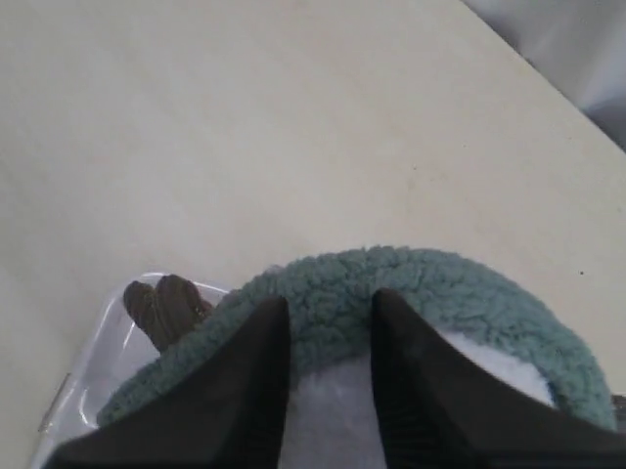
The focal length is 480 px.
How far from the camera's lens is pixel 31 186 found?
0.312 m

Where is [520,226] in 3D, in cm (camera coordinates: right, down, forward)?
(15.6, 0.8, 36.1)

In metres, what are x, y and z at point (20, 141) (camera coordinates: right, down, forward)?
(-0.193, -0.049, 0.321)

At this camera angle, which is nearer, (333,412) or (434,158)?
(333,412)

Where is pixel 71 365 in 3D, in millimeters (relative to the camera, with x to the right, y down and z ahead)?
(-138, 87, 279)

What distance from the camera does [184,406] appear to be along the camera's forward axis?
68mm

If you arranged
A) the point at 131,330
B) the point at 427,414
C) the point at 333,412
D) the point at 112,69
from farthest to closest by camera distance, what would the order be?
the point at 112,69 → the point at 131,330 → the point at 333,412 → the point at 427,414

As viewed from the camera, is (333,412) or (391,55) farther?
(391,55)

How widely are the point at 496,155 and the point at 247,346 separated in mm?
337

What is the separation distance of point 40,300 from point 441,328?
256 millimetres

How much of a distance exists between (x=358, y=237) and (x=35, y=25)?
0.919 feet

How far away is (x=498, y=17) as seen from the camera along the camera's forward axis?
414 millimetres

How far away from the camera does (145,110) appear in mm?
344

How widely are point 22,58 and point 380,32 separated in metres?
0.270

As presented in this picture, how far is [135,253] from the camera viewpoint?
1.009 ft

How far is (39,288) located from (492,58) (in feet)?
1.249

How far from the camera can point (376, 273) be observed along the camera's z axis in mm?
128

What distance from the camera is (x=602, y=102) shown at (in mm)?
396

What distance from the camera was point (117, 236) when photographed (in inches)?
12.18

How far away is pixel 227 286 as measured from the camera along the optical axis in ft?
1.016

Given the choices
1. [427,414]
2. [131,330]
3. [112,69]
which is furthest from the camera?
[112,69]

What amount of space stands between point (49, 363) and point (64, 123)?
158 millimetres

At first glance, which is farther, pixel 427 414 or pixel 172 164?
pixel 172 164
